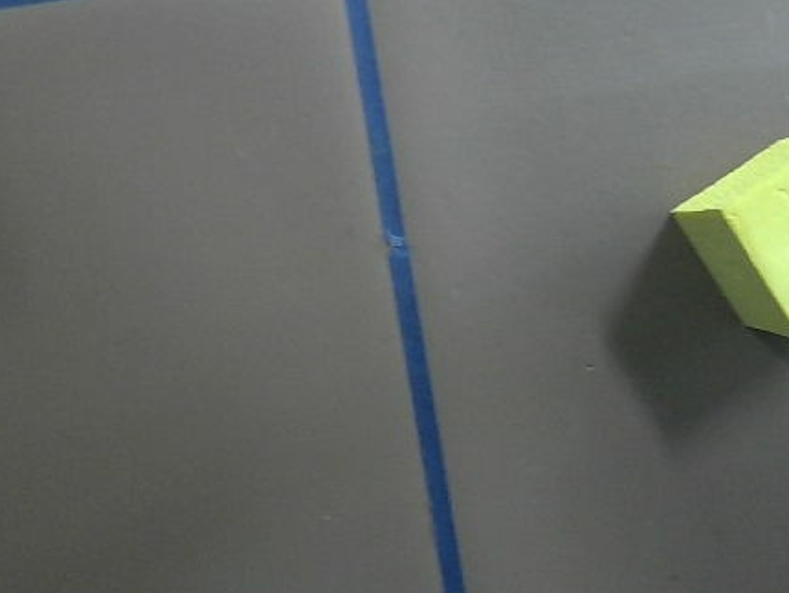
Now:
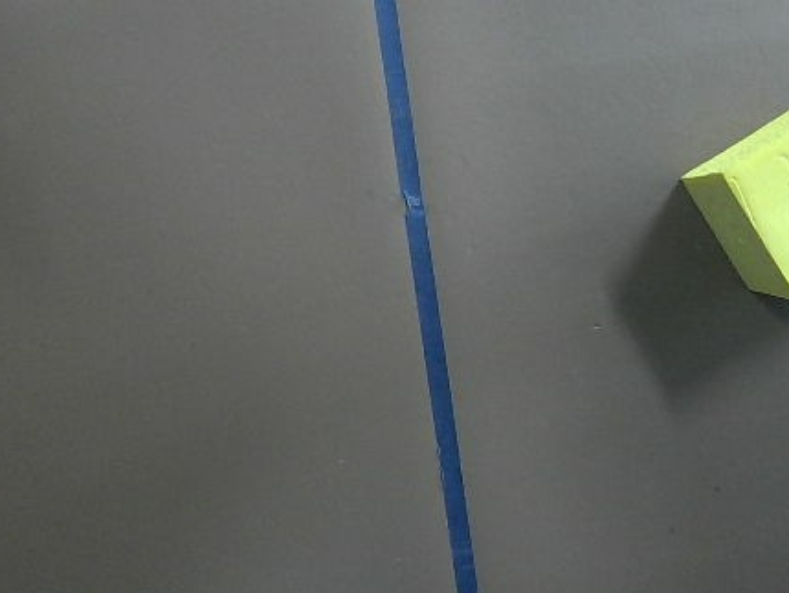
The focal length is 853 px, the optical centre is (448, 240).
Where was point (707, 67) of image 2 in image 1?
[695, 97]
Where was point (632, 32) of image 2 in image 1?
[617, 62]
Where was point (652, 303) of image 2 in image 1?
[646, 342]
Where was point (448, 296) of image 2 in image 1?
[434, 340]
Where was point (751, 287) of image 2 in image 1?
[748, 324]
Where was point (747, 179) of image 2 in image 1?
[746, 215]
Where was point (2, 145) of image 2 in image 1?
out of view
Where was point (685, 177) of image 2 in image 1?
[675, 211]
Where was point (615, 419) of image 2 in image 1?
[611, 464]
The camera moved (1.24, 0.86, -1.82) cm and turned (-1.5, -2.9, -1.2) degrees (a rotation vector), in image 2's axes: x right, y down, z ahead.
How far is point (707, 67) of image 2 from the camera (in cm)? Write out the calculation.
In image 1: (695, 97)
Lens distortion: small
With the camera's turn undone = (695, 97) rotated by (1.5, 2.9, 1.2) degrees = (747, 77)
Shift in x = 747 - 707 = 40 px
Pixels from centre = 747 - 448 = 299 px
Depth = (focal length × move right - pixels from centre × move ahead) / shift = (853 × 1.24 - 299 × (-1.82)) / 40 = (1057.72 - (-544.18)) / 40 = 1601.9 / 40 = 40.0 cm
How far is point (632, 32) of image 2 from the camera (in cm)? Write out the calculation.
In image 1: (617, 62)
Lens distortion: small
With the camera's turn undone = (617, 62) rotated by (1.5, 2.9, 1.2) degrees = (668, 40)
Shift in x = 668 - 632 = 36 px
Pixels from centre = 668 - 448 = 220 px
Depth = (focal length × move right - pixels from centre × move ahead) / shift = (853 × 1.24 - 220 × (-1.82)) / 36 = (1057.72 - (-400.4)) / 36 = 1458.12 / 36 = 40.5 cm
